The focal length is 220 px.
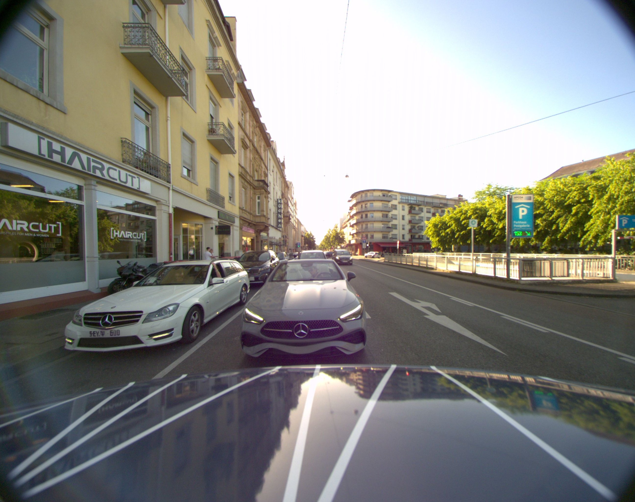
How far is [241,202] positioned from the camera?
1982cm

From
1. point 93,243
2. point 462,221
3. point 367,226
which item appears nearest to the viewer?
point 93,243

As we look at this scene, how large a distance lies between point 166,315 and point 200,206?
10.8 metres

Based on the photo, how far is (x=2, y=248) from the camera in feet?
27.7

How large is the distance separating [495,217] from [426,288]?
2134 cm

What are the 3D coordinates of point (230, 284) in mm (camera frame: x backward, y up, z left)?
(-5849, -820, 2316)

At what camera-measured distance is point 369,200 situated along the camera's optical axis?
61.1 m

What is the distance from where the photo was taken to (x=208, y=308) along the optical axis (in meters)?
4.56

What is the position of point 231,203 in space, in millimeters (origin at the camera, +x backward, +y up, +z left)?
(-17413, 3877, 6785)

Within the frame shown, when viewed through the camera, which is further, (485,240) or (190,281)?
(485,240)

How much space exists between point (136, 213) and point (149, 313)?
10381mm

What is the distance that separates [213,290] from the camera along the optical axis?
4752 millimetres

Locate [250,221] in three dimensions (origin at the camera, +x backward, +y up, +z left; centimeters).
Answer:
(-2160, 306, 660)

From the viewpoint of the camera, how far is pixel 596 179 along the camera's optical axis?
53.3ft

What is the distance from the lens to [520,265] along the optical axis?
9456mm

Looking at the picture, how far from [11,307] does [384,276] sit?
14.3 meters

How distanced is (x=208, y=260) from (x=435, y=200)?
7399 cm

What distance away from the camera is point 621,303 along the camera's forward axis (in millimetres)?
6944

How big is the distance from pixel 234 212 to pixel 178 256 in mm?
5975

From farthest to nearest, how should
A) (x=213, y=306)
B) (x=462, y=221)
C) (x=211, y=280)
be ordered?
(x=462, y=221), (x=211, y=280), (x=213, y=306)

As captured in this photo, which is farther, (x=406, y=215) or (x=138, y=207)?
(x=406, y=215)

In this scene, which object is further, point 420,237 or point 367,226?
point 420,237

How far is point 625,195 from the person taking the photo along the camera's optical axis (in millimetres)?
13299
